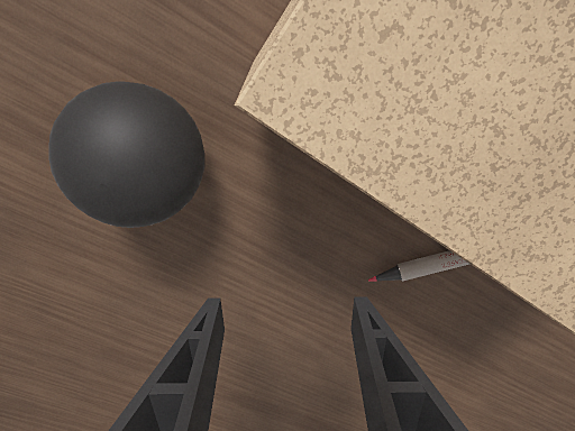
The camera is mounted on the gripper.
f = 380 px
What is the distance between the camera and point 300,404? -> About 0.267 meters.
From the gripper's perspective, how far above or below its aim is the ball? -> Up: 0.058 meters.
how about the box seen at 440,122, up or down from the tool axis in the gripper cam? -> Up.
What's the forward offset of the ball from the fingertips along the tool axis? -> About 0.010 meters.
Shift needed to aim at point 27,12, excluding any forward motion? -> Left: 0.099 meters, up: 0.095 meters.
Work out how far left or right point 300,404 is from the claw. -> Right: 0.009 meters.
